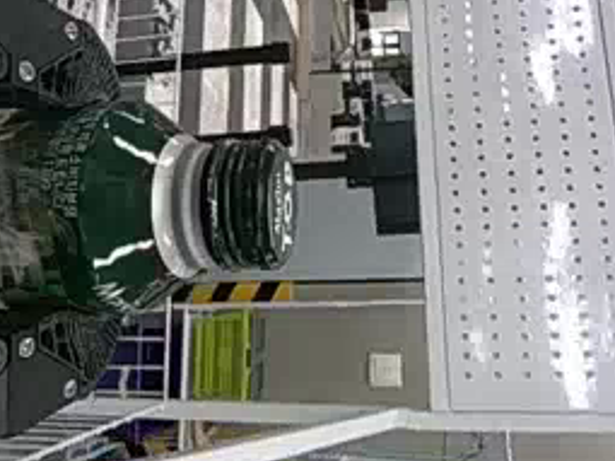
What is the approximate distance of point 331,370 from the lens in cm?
209.4

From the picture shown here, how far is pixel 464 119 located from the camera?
1.604ft

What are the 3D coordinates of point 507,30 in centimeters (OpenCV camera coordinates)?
(19.4, -19.4, 49.6)

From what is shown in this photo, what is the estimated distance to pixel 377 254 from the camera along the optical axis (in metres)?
2.182

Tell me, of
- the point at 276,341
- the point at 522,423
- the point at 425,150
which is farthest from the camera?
the point at 276,341

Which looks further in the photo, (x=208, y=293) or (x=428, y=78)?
(x=208, y=293)

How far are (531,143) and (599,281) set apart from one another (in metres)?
0.133

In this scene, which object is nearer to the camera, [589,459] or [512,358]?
[512,358]

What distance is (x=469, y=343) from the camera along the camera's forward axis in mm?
458

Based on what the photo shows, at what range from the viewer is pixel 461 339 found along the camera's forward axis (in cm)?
45.9

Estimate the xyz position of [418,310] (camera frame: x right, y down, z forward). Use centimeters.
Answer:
(43.2, 30.9, 206.2)

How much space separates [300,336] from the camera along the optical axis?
2.143 meters

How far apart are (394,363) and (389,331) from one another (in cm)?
11.9

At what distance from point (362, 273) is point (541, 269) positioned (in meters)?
1.725

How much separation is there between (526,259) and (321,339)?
1.718m

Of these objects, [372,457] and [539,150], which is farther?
[372,457]

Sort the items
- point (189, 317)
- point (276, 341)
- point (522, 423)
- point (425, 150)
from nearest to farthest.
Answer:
point (522, 423)
point (425, 150)
point (189, 317)
point (276, 341)

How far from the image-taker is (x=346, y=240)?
2.214m

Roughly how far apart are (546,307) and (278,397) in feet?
5.887

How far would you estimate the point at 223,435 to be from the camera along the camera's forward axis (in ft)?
7.054

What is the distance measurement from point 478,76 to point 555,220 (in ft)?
0.503

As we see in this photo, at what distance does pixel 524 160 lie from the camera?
474 millimetres

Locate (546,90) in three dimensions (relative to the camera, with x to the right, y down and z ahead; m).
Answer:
(0.223, -0.131, 0.481)
